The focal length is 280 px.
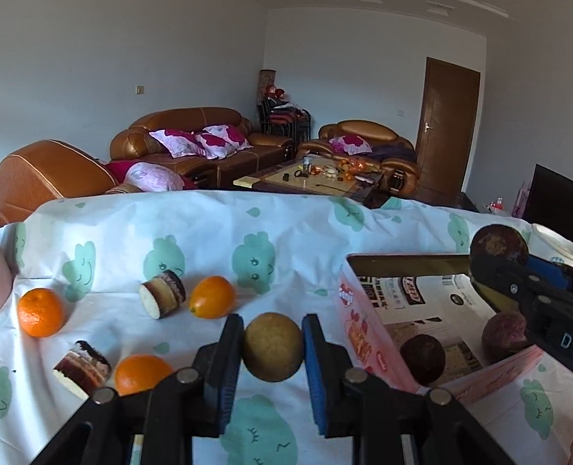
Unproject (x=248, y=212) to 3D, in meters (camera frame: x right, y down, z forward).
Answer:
(-0.040, -0.021, 0.295)

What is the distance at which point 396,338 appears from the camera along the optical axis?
0.715 ft

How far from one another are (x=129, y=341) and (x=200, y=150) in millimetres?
2327

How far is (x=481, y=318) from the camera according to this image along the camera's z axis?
244mm

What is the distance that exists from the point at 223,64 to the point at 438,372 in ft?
13.256

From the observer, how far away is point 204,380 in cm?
7.2

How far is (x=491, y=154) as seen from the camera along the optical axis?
2.972 metres

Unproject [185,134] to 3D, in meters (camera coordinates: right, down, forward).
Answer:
(-0.879, -0.883, 2.269)

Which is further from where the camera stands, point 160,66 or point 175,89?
point 175,89

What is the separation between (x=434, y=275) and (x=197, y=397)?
29.7 centimetres

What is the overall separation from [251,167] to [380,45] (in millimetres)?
2990

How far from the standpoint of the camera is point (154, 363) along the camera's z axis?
14.6 centimetres

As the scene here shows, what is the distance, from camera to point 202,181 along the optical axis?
6.805 feet

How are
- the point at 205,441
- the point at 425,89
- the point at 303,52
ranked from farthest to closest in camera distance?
the point at 303,52 > the point at 425,89 > the point at 205,441

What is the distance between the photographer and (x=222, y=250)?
10.82 inches

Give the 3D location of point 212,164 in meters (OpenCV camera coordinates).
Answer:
(-0.599, -0.560, 2.189)

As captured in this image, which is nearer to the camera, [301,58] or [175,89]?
[175,89]

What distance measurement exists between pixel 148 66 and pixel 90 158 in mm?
1950

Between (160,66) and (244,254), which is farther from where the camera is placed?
(160,66)

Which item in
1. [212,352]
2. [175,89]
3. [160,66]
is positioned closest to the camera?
[212,352]

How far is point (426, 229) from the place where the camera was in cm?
32.3

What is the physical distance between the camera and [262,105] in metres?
3.939

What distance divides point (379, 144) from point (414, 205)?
363.8cm
